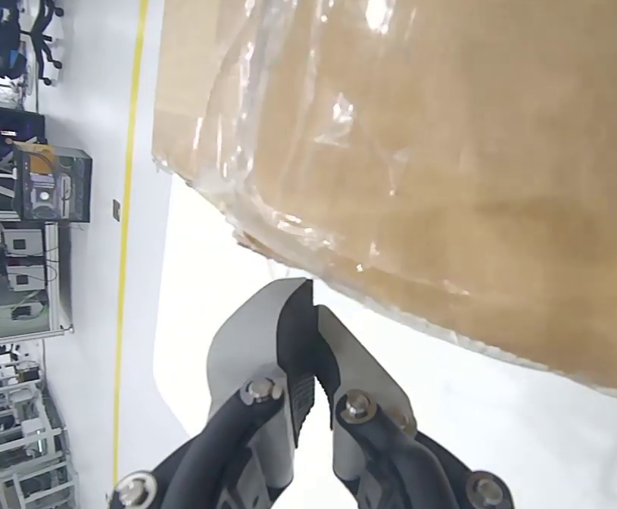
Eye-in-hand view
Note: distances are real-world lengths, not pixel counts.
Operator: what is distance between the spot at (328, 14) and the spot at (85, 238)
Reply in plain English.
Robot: Straight line: 311.4 cm.
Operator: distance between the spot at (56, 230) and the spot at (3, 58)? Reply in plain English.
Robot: Roughly 137.7 cm in a straight line.
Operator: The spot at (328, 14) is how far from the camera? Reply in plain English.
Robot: Approximately 9.9 cm.
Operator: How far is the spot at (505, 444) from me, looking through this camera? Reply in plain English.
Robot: Maybe 22.2 cm.
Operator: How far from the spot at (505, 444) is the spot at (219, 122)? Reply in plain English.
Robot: Around 25.4 cm.
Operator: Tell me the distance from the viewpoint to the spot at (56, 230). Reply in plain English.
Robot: The depth is 284.2 cm.
